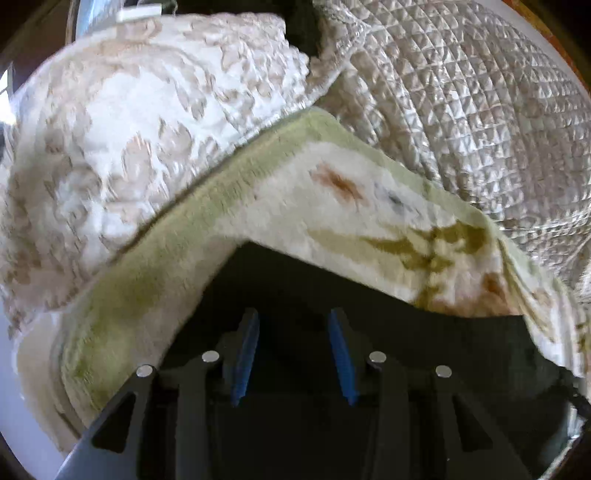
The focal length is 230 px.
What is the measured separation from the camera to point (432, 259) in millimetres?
208

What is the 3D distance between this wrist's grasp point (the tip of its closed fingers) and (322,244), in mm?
63

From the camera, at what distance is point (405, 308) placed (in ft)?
0.506

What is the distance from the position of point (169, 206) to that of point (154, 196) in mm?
16

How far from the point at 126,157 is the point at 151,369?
12.7cm

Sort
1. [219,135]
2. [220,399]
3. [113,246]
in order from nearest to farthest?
[220,399], [113,246], [219,135]

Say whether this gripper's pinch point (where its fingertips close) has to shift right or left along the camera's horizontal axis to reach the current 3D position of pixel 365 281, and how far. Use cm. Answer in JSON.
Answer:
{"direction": "right", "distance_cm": 5.6}

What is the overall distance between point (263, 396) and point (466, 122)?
1.574 ft

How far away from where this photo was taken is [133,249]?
0.124m

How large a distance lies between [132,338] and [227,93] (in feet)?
0.680

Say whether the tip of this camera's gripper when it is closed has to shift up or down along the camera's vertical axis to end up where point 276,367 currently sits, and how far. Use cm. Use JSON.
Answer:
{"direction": "down", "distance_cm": 2.7}

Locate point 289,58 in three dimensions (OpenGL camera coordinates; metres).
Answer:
(-0.004, 0.272, -0.231)

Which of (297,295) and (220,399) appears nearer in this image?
(220,399)

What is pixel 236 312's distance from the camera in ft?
0.407

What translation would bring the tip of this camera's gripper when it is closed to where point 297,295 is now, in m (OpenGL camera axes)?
(0.003, 0.008, -0.010)

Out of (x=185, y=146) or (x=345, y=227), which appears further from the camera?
(x=345, y=227)

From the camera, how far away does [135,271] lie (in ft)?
0.382

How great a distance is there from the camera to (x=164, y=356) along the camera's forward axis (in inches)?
3.90

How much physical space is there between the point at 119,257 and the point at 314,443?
0.173 metres

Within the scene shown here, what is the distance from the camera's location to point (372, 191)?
9.71 inches

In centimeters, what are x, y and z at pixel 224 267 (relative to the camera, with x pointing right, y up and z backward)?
(-4.3, -0.9, -13.9)

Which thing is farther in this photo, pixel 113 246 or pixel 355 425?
pixel 113 246

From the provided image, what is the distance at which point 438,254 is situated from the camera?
21.5cm

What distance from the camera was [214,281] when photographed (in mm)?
132

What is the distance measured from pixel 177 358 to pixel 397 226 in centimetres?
22.6

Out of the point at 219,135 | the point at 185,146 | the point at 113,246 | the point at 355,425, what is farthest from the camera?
the point at 219,135

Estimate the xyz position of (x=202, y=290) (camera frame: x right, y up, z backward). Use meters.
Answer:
(-0.053, -0.022, -0.126)
